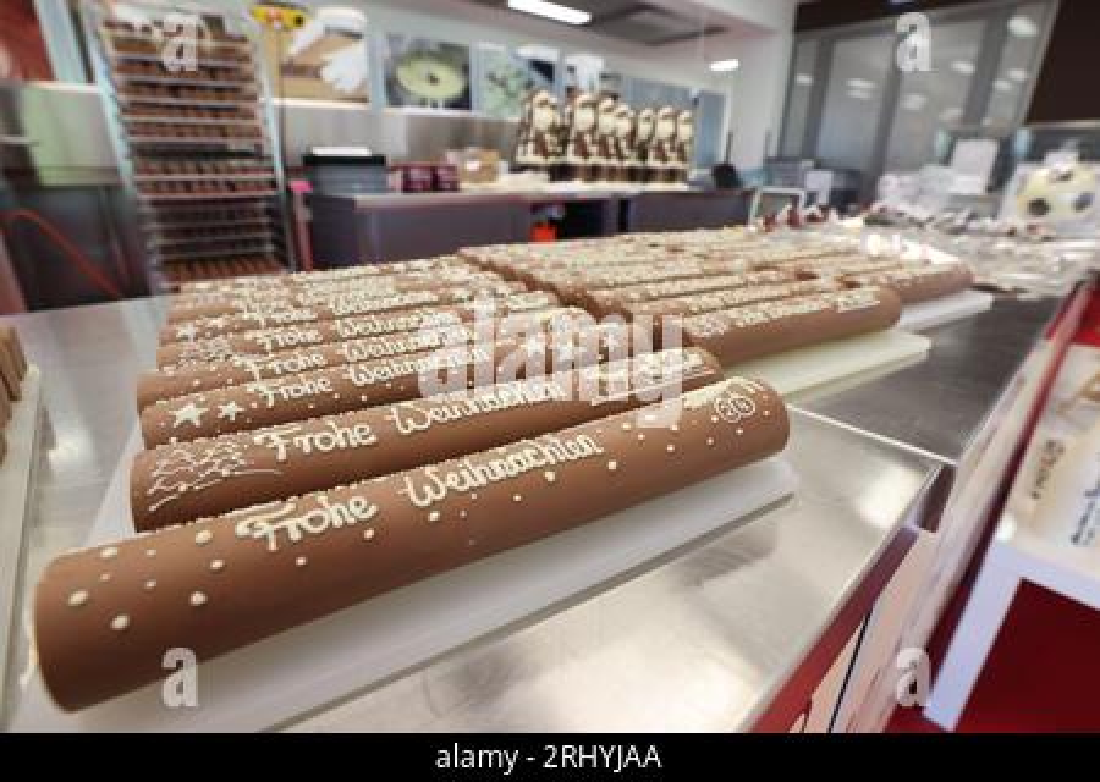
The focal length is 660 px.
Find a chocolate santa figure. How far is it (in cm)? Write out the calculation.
Position in the image: (580, 138)
Opposite edges: (578, 177), (585, 94)
Span in the image = √((585 − 578)² + (177 − 94)²) = 83 px
Physical span ≈ 37.7 cm
Distance = focal length × physical span ÷ span in the image = 660 × 37.7 ÷ 83 = 299.8 cm
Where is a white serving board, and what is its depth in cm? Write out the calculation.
Position in the image: (414, 619)
Opposite edges: (18, 729), (795, 480)
Span in the image = √((795 − 18)² + (729 − 480)²) = 816 px
Physical span ≈ 47.0 cm
Distance = focal length × physical span ÷ span in the image = 660 × 47.0 ÷ 816 = 38.0 cm
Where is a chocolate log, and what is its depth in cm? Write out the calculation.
Position in the image: (365, 541)
Opposite edges: (35, 636), (783, 409)
Span in the image = √((783 − 35)² + (636 − 409)²) = 782 px
Physical span ≈ 42.4 cm
Distance = focal length × physical span ÷ span in the image = 660 × 42.4 ÷ 782 = 35.8 cm
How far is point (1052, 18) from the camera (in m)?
3.49
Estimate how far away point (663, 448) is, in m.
0.45
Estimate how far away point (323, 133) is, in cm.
288.0
